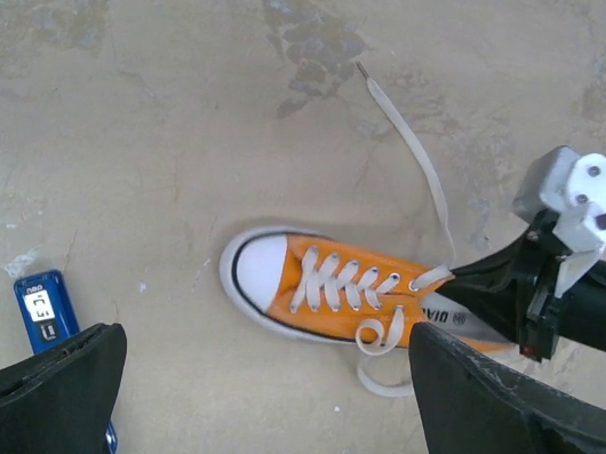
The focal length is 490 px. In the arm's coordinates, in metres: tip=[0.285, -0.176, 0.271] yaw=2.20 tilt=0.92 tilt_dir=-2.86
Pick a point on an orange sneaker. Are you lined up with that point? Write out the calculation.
Orange sneaker: at (328, 292)
Going straight down, the gripper lands at: (146, 286)
Offset right in the picture ≈ 0.145 m
Offset up in the picture ≈ -0.007 m
Picture right, in the arm's axes = (cos(yaw), sin(yaw)) = (cos(2.20), sin(2.20)) = (-0.589, 0.808)
Picture up, in the arm's axes = (-sin(yaw), cos(yaw)) = (-0.808, -0.589)
Move = offset right * picture right + offset up * picture up = 0.145 * (-0.589, 0.808) + (-0.007) * (-0.808, -0.589) = (-0.080, 0.121) m
Goal = tip + move = (0.285, -0.176) + (-0.080, 0.121) = (0.205, -0.055) m
Distance to move = sqrt((-0.080)^2 + 0.121^2) = 0.145 m
Lined up (within 0.02 m)? 0.145 >= 0.02, so no
